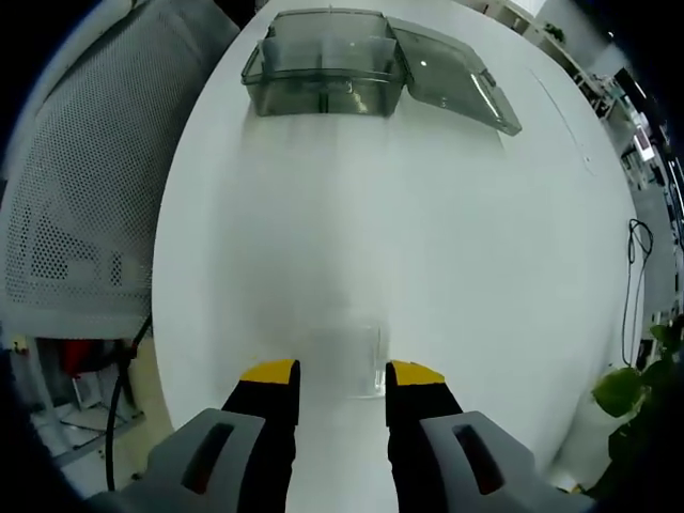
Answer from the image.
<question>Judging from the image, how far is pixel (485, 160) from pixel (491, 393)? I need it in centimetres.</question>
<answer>19.4 centimetres</answer>
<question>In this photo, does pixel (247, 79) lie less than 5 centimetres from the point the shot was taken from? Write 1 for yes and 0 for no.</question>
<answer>0</answer>
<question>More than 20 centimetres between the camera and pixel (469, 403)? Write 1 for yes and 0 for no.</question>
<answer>0</answer>
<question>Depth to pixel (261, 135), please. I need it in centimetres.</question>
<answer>14.6 centimetres</answer>
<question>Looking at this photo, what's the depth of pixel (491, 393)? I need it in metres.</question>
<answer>0.128 metres</answer>
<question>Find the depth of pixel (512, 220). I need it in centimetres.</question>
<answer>14.8 centimetres</answer>
